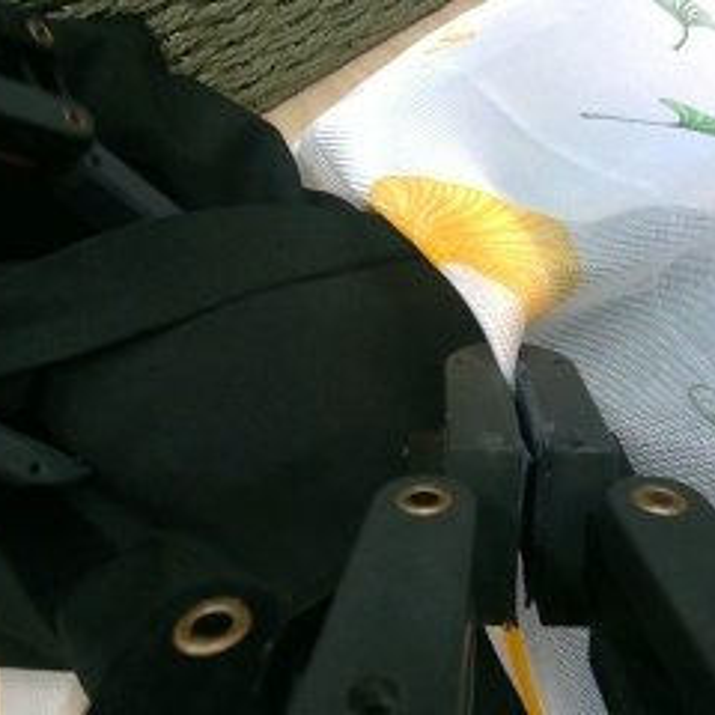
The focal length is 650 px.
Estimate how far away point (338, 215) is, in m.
0.173
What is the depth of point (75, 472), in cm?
15.0
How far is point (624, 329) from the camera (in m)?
0.168
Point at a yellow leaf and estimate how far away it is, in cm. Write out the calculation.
Location: (475, 230)
Edge pixels: (385, 176), (574, 289)
Apparent size = √((574 − 385)² + (289 − 176)²) = 220 px
Physical size ≈ 5.8 cm
Distance from the camera = focal length × physical size ÷ apparent size = 650 × 5.8 ÷ 220 = 17.1 cm
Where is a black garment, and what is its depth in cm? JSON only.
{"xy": [213, 347], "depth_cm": 15.5}
